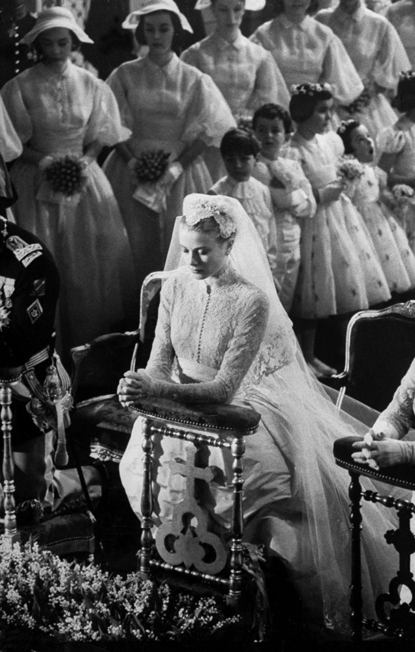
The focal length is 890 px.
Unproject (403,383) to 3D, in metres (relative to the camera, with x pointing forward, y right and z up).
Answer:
(3.54, 0.78, -0.23)

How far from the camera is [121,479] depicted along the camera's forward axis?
179 inches

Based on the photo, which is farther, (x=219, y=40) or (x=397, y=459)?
(x=219, y=40)

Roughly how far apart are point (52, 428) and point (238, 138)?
181cm

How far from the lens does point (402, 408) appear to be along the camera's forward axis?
11.6 ft

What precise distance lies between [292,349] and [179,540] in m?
0.98

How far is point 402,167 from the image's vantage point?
4.76 metres

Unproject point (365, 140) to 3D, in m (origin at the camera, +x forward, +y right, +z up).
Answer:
(4.78, 0.84, 0.99)

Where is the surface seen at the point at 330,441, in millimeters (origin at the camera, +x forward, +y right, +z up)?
(4109, 565, -532)

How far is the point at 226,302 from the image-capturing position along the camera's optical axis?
3812mm

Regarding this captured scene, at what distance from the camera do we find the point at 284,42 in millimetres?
4699

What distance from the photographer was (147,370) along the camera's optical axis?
12.8ft

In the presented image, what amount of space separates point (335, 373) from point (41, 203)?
72.1 inches

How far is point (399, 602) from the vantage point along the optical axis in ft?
11.2

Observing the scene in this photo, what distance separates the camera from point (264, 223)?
479 centimetres

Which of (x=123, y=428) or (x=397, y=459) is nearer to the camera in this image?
(x=397, y=459)

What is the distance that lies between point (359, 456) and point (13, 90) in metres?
2.69

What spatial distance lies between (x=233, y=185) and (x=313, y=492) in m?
1.75

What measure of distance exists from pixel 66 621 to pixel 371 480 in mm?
1540

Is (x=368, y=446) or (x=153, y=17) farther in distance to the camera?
(x=153, y=17)

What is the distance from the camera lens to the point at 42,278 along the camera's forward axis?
4500mm
